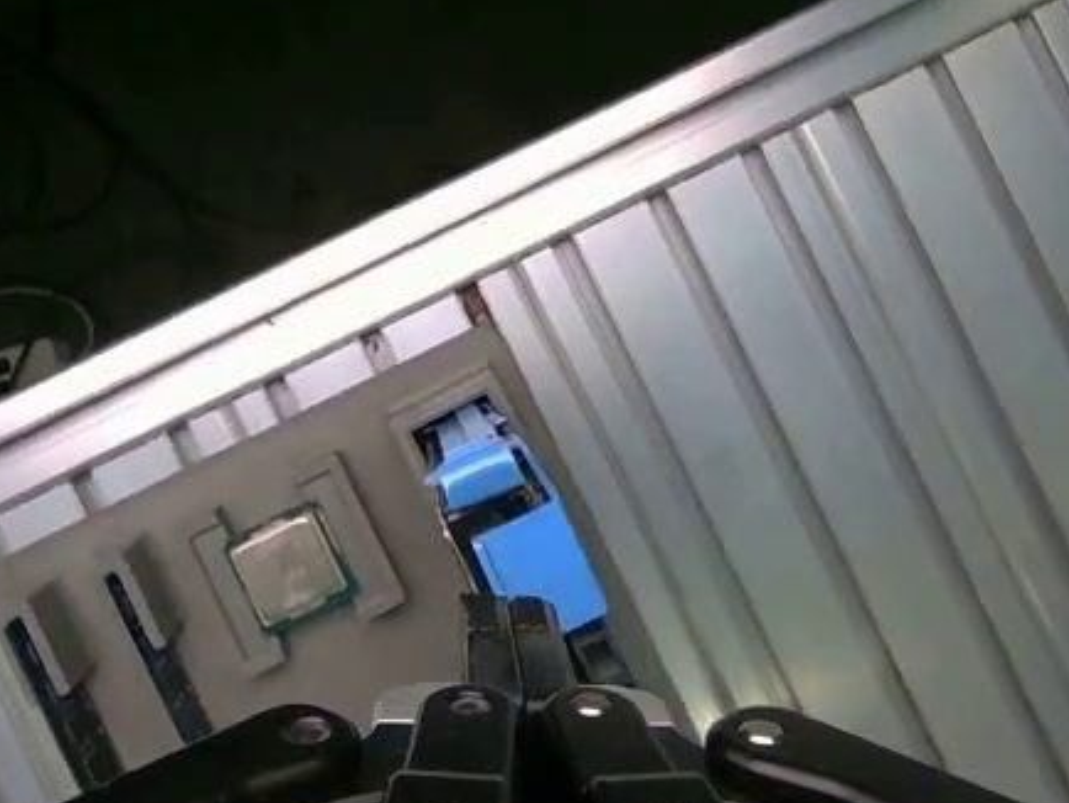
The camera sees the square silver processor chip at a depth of 34.3 centimeters.
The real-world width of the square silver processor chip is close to 3.4 centimeters.
